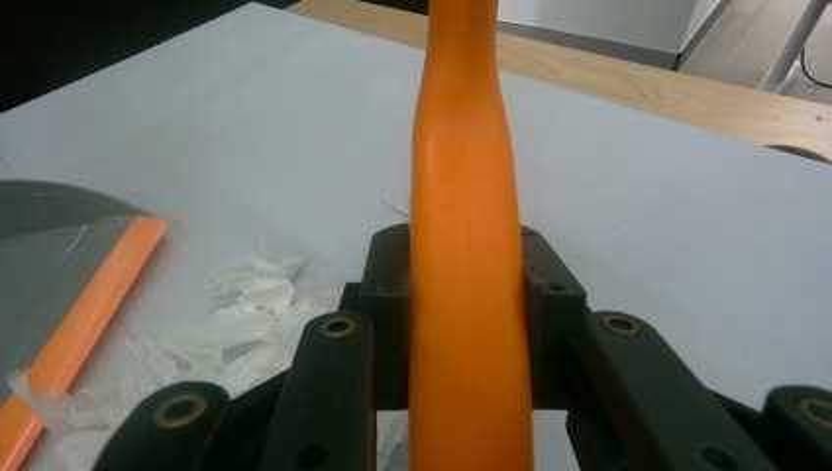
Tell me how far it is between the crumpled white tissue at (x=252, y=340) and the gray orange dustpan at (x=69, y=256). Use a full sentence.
The direct distance between the crumpled white tissue at (x=252, y=340) and the gray orange dustpan at (x=69, y=256) works out to 128 millimetres.

